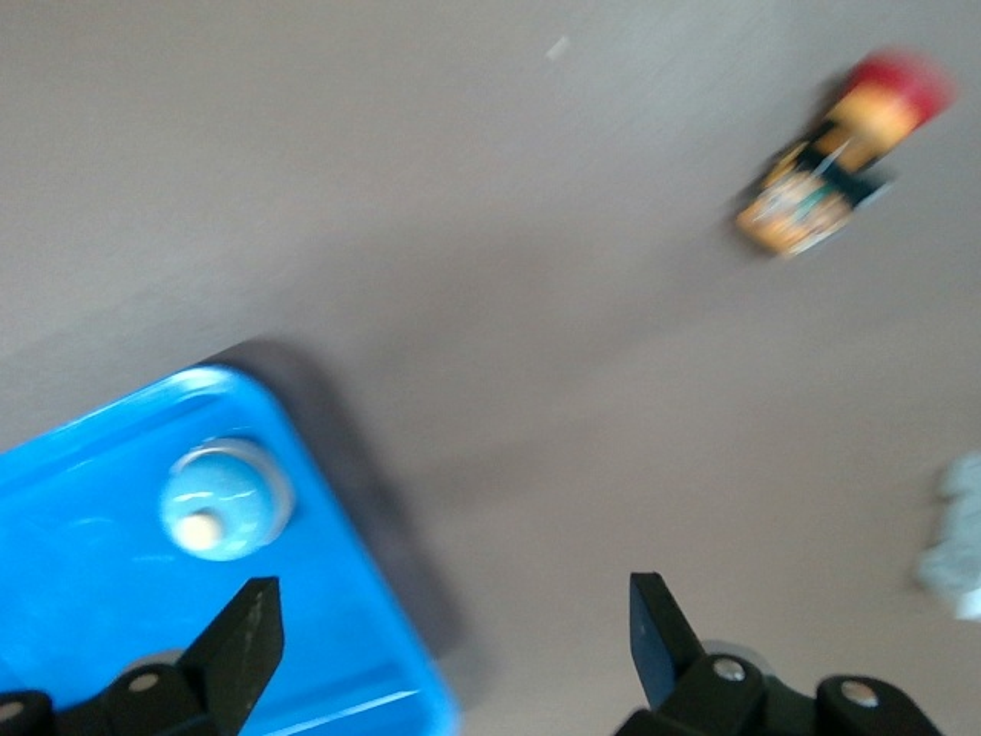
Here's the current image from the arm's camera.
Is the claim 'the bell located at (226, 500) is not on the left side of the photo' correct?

No

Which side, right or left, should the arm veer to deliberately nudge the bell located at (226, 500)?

Left

